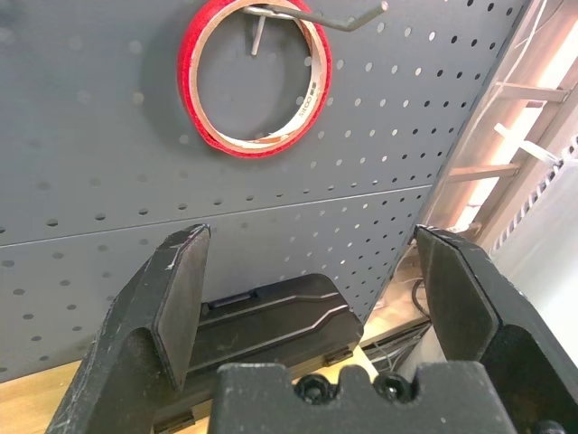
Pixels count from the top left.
[request] What's the length of the vector from the spot at 329,18 to the spot at 334,241? (in millimeters)
[reply] about 199 mm
[request] what depth is the spot at 334,241 at
(in millimeters)
[reply] about 347 mm
[request] Roughly how far is the spot at 517,348 from the spot at 469,63 in the actual scene? (in millimeters)
[reply] about 281 mm
[request] Distance of the spot at 127,182 from the lens? (in millimeters)
[reply] about 212 mm
[request] Which is the closer of the two, the spot at 329,18 or the spot at 517,348?
[reply] the spot at 517,348
